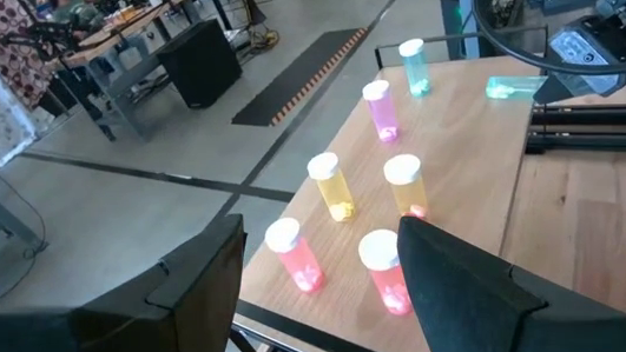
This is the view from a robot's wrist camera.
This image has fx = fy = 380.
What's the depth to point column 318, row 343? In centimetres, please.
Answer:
25 cm
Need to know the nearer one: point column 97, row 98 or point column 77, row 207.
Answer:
point column 77, row 207
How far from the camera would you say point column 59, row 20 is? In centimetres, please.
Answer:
307 cm
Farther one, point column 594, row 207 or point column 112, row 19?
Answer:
point column 112, row 19
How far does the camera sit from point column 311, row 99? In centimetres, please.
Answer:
275 cm
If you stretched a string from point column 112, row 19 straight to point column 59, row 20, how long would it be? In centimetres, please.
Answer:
42 cm
